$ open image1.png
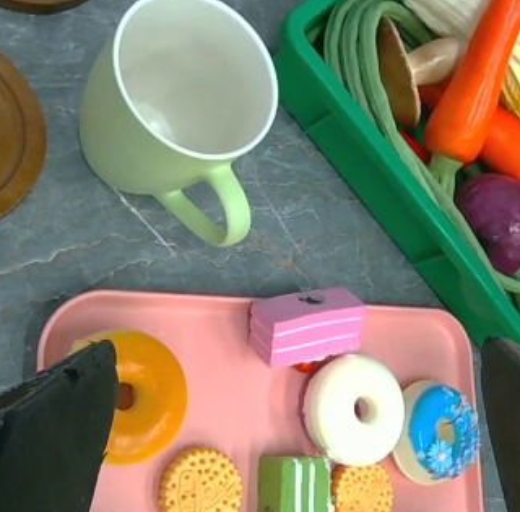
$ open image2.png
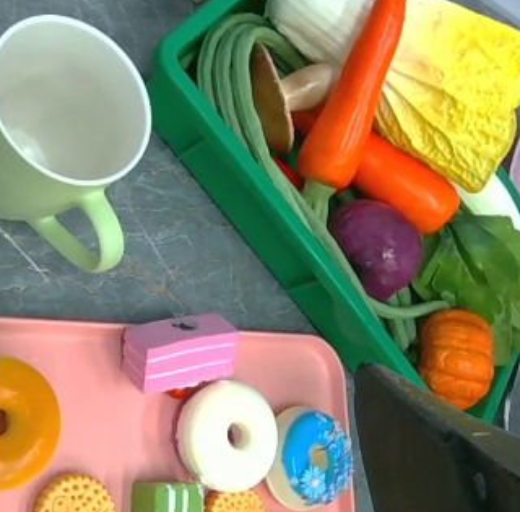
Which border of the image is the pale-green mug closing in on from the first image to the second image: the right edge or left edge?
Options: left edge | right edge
left edge
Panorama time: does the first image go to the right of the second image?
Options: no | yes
no
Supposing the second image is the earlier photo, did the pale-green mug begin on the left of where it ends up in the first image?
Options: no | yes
yes
